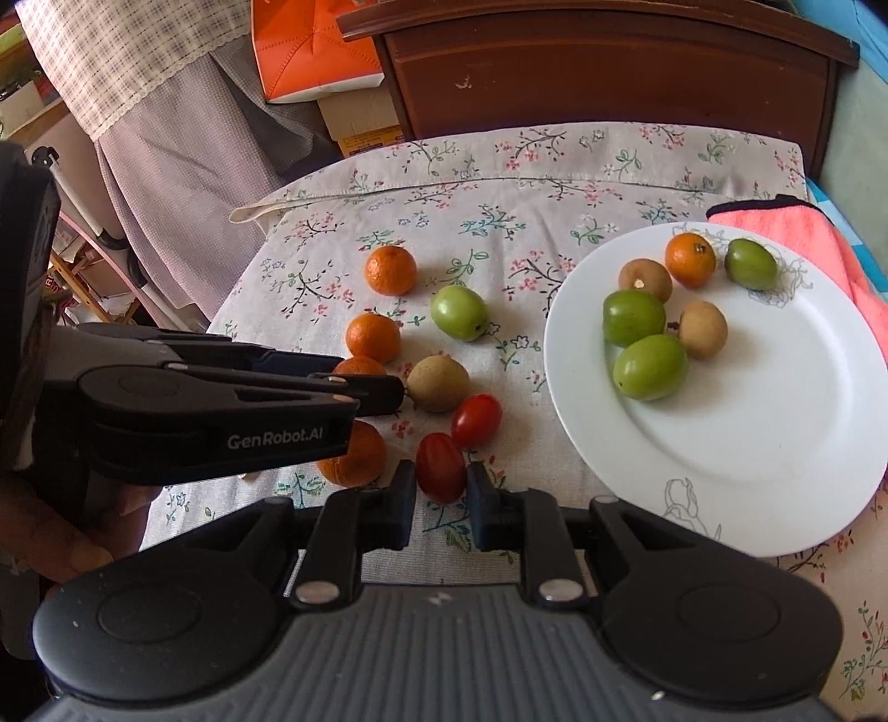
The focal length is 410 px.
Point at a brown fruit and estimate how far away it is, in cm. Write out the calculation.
Pixel: (439, 384)
Edge pixels: (411, 399), (465, 370)
Size in the image = sqrt((465 - 411)^2 + (399 - 370)^2) = 61 px
True size: about 2.9 cm
Distance from the camera = focal length * true size / size in the image = 410 * 2.9 / 61 = 19.5 cm
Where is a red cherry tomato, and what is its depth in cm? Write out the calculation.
Pixel: (440, 467)
Edge pixels: (434, 432), (446, 504)
Size in the image = sqrt((446 - 434)^2 + (504 - 432)^2) = 73 px
True size: about 2.6 cm
Distance from the camera = focal length * true size / size in the image = 410 * 2.6 / 73 = 14.6 cm
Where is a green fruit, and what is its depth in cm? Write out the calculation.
Pixel: (459, 312)
Edge pixels: (439, 290), (480, 336)
Size in the image = sqrt((480 - 439)^2 + (336 - 290)^2) = 62 px
True size: about 3.3 cm
Distance from the camera = focal length * true size / size in the image = 410 * 3.3 / 62 = 21.8 cm
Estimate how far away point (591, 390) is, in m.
0.178
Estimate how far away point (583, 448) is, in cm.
15.9
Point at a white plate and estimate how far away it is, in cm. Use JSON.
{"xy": [777, 445], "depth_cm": 13.8}
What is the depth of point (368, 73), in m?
0.376
